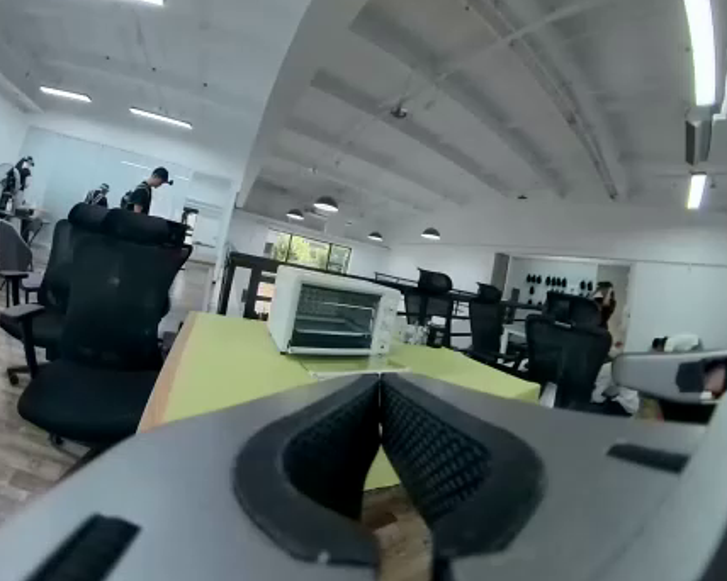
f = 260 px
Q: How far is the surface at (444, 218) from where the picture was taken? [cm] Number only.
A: 614.7
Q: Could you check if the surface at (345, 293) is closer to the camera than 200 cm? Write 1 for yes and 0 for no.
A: 1
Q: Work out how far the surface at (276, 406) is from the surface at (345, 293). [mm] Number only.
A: 860
